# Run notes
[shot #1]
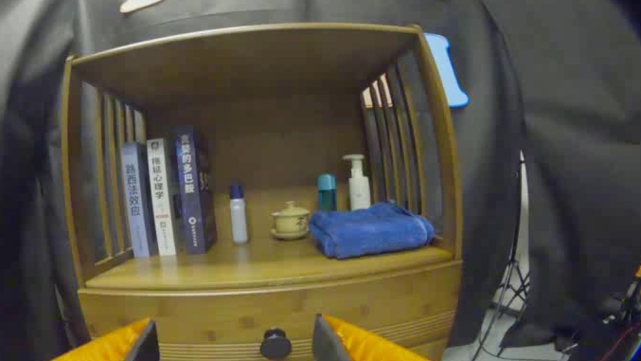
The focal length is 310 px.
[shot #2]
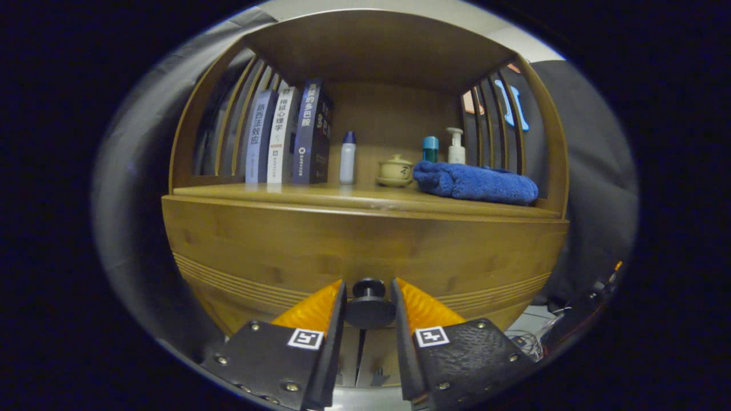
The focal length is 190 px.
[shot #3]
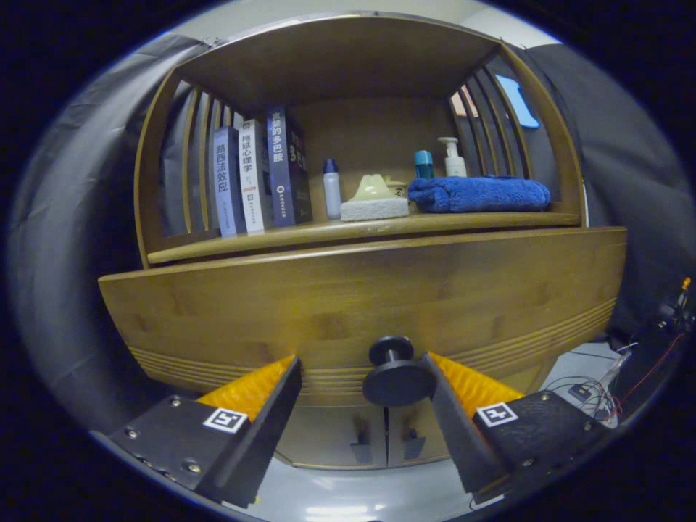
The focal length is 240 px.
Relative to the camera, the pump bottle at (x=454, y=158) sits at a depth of 41.4 centimetres.
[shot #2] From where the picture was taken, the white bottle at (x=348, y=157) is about 38.2 centimetres away.
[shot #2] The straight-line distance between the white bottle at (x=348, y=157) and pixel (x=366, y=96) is 25.4 centimetres.
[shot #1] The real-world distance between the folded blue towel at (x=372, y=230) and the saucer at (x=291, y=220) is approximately 20.8 centimetres.
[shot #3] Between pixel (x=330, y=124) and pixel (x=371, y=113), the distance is 10.4 centimetres.
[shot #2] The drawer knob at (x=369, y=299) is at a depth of 10.6 centimetres.
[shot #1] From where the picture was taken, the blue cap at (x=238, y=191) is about 61.2 centimetres away.
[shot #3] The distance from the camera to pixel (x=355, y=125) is 48.2 centimetres.
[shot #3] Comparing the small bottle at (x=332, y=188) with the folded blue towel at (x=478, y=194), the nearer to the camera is the folded blue towel.
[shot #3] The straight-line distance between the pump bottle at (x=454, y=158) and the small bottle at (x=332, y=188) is 26.3 centimetres.
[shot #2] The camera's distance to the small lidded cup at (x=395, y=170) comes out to 37.8 centimetres.
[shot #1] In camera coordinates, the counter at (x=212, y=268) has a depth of 41.8 centimetres.
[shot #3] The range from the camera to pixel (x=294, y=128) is 40.2 centimetres.
